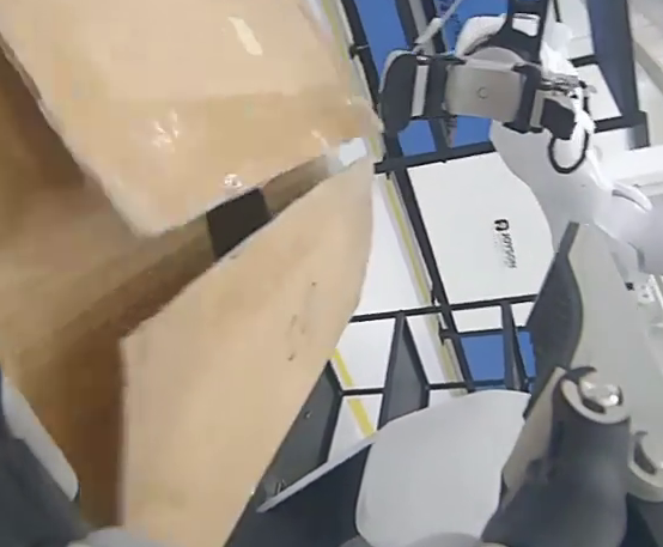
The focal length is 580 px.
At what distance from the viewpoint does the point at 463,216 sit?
11.972 feet

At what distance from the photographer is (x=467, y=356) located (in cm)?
366.0

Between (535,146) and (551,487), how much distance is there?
0.528 m

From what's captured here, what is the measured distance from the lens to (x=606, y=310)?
106 mm

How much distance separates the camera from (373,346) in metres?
2.721

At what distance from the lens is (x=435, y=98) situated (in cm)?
43.6

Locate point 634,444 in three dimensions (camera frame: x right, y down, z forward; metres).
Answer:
(0.043, 0.024, 0.088)

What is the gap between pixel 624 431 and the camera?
8.5cm

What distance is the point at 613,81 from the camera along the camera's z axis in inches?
42.82

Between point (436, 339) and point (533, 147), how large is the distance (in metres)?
3.201

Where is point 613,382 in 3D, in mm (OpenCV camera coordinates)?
(44, 17, 95)

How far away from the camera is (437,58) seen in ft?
1.383

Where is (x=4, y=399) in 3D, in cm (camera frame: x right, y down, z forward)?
(-4.5, 1.7, 7.7)

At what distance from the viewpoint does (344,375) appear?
237.5 cm
